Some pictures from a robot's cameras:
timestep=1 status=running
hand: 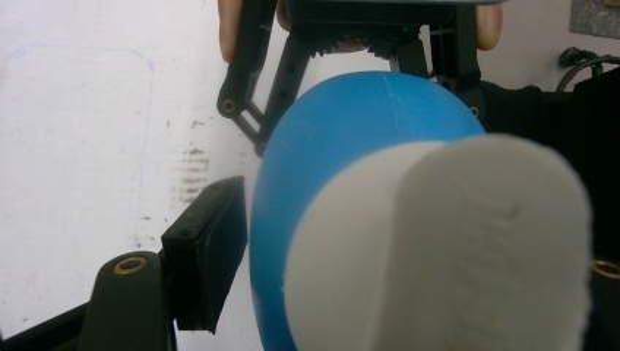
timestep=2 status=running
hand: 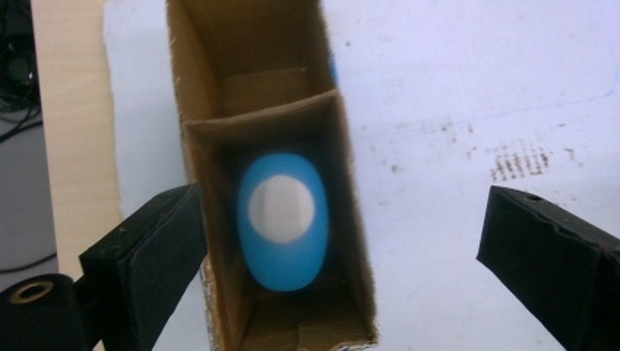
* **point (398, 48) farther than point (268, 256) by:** 16.8 cm
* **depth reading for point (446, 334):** 35.2 cm
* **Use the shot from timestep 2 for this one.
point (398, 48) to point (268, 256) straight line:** 30.2 cm
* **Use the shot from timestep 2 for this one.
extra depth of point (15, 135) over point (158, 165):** 63.0 cm
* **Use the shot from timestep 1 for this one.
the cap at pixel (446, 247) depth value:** 5.8 cm
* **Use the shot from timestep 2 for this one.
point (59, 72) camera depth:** 37.0 cm
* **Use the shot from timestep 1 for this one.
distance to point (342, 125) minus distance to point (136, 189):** -29.4 cm
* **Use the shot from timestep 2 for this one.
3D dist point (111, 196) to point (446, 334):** 40.6 cm
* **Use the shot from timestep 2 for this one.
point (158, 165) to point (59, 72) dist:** 16.6 cm
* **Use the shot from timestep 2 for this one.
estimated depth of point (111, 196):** 35.6 cm
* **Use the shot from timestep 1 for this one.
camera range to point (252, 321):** 35.6 cm
